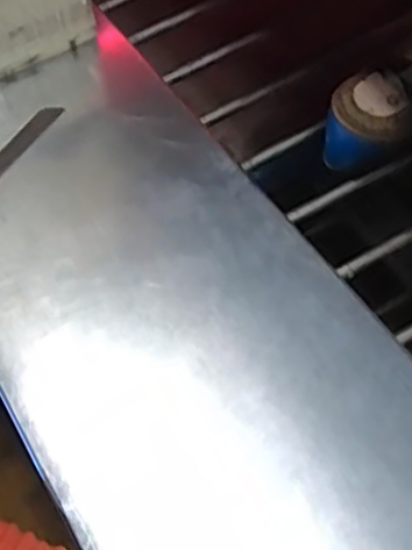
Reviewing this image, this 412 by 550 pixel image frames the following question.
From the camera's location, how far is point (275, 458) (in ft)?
1.493

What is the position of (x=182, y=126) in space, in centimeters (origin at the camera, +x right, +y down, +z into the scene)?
(-2.0, -12.1, 60.9)

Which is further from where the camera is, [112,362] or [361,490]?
[112,362]

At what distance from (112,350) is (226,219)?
13.5 cm

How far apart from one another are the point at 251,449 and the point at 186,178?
217 millimetres

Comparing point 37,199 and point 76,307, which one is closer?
point 76,307

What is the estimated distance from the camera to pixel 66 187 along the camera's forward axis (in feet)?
1.951

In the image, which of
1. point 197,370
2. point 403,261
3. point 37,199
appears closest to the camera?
point 197,370

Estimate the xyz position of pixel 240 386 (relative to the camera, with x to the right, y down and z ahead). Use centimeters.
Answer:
(2.1, 7.1, 48.0)

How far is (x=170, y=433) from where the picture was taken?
0.464 metres

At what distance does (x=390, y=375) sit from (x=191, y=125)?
0.254 meters

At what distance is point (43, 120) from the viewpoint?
1.993 feet

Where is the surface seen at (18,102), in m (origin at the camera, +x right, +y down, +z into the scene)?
(-0.170, -0.156, 0.661)

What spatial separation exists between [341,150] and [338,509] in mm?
289

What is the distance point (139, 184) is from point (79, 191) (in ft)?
0.172

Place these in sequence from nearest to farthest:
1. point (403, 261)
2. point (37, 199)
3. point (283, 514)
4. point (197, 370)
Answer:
point (283, 514) < point (197, 370) < point (37, 199) < point (403, 261)

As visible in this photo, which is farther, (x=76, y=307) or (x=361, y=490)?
(x=76, y=307)

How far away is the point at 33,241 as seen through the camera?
552 mm

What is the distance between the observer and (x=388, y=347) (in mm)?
497

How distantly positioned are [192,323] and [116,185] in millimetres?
150

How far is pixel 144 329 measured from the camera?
0.501 metres

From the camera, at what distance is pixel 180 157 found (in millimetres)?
601

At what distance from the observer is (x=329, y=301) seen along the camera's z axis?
514 millimetres
